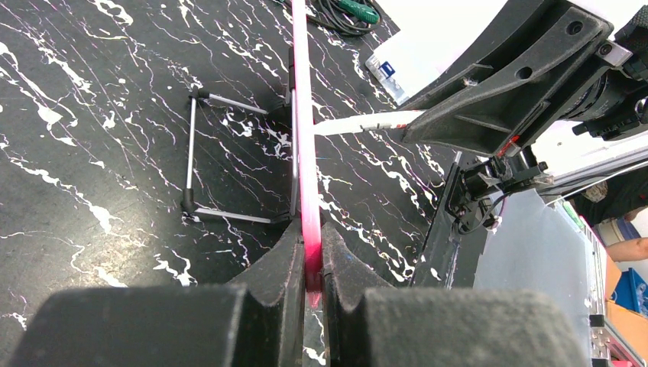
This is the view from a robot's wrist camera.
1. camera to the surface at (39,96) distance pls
308 mm
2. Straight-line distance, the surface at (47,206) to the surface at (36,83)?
124 mm
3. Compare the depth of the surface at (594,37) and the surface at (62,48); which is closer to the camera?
the surface at (594,37)
